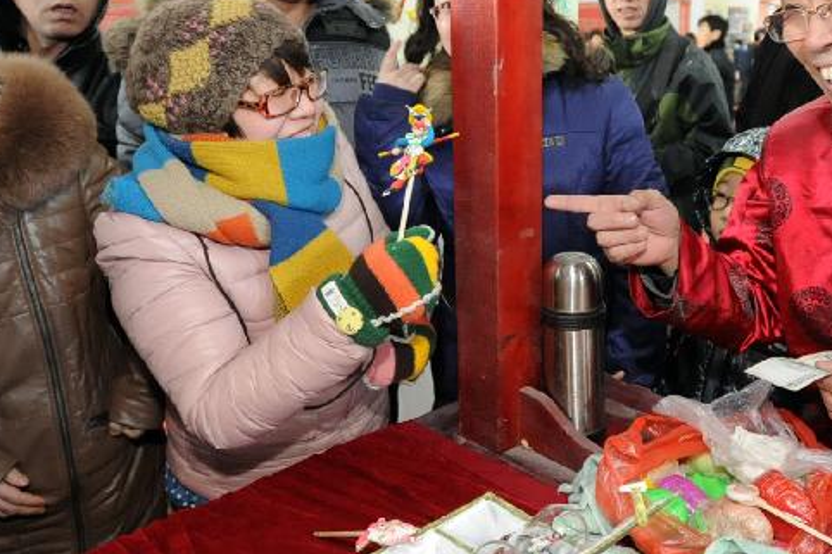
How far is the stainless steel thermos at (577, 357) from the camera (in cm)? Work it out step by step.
Edge pixels: (576, 251), (576, 430)
Physical size parallel to the image plane ≈ 32.5 cm
Apparent size = 430 − 251 = 179 px
Focal length ≈ 780 px
Depth = focal length × physical size ÷ apparent size = 780 × 32.5 ÷ 179 = 141.6 cm
